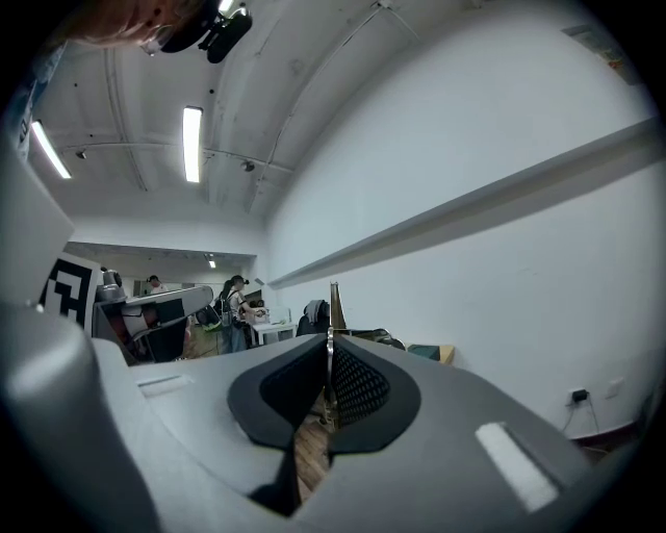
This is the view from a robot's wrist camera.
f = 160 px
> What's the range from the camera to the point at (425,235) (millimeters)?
Approximately 908 mm
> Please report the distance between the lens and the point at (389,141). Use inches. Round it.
Approximately 37 in
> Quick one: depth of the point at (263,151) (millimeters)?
Approximately 2041 mm
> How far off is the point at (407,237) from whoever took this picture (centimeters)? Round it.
Approximately 101 cm
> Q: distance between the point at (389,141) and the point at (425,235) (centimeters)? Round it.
Approximately 72 cm
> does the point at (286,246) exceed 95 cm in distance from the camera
Yep
